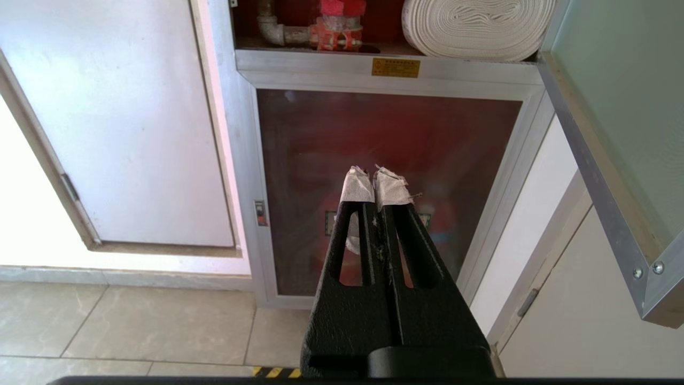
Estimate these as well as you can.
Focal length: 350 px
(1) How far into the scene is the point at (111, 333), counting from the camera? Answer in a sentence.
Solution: The point at (111, 333) appears at a camera distance of 48.0 inches.
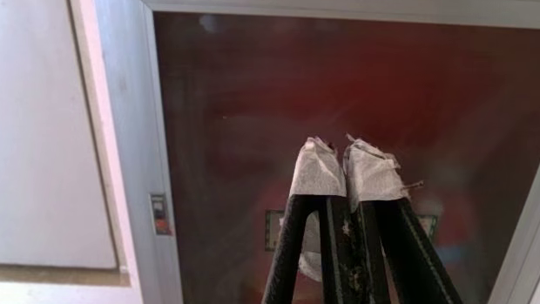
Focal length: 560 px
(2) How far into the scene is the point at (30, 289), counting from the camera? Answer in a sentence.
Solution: The point at (30, 289) appears at a camera distance of 52.1 inches.
